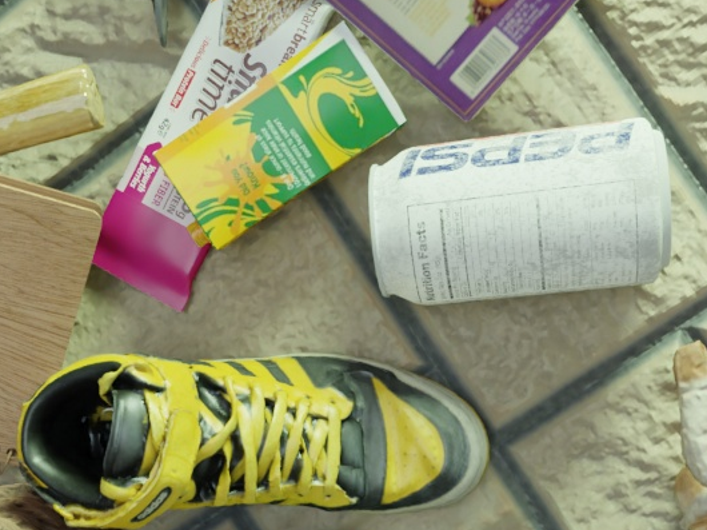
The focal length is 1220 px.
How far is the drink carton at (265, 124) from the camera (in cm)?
63.2
